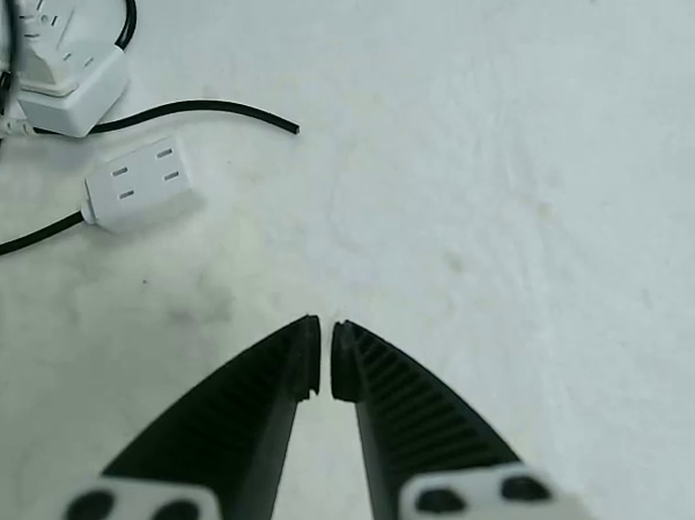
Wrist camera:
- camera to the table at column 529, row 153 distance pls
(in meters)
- The table at column 529, row 153 sits about 0.245 meters away.
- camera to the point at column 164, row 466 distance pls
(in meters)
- The point at column 164, row 466 sits about 0.084 meters away.
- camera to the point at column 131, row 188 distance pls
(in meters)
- The point at column 131, row 188 sits about 0.232 meters away.
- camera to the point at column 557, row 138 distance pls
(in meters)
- The point at column 557, row 138 sits about 0.246 meters away.
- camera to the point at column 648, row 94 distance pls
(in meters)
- The point at column 648, row 94 sits about 0.249 meters away.
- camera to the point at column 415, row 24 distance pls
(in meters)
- The point at column 415, row 24 sits about 0.267 meters away.
